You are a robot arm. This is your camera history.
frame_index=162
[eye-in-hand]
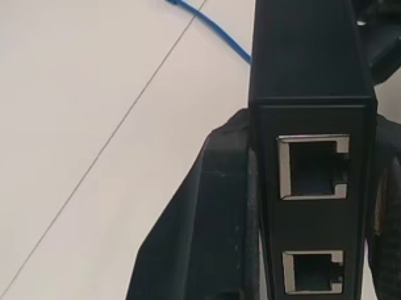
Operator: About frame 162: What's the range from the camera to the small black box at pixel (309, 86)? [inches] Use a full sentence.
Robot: Along the camera's viewing axis, the small black box at pixel (309, 86) is 3.2 inches out.
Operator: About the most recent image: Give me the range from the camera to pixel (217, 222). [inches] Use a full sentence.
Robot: The photo places pixel (217, 222) at a depth of 2.7 inches.
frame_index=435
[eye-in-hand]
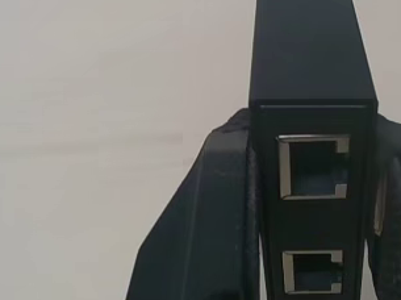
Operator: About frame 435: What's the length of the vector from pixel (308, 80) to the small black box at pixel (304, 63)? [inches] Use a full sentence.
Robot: A string stretched from pixel (308, 80) to the small black box at pixel (304, 63) would measure 0.2 inches.
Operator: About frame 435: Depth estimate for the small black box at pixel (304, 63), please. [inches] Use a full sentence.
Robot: The range from the camera to the small black box at pixel (304, 63) is 3.2 inches.
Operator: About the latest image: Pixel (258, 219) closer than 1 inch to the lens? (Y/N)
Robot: N.
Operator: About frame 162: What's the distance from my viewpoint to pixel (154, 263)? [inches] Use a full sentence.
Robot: The z-distance from the camera to pixel (154, 263) is 2.7 inches.
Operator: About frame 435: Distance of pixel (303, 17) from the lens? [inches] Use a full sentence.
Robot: In camera coordinates, pixel (303, 17) has a depth of 3.7 inches.
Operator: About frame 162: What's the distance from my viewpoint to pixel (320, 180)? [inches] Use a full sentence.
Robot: The estimated depth of pixel (320, 180) from the camera is 3.4 inches.
